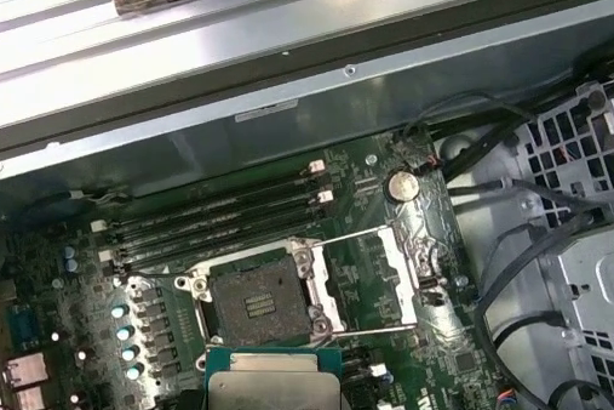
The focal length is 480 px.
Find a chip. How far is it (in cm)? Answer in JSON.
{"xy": [260, 303], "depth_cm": 31.8}
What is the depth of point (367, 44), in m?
0.180
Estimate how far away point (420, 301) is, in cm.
32.0
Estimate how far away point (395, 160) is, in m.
0.328
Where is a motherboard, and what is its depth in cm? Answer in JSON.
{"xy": [330, 246], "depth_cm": 32.4}
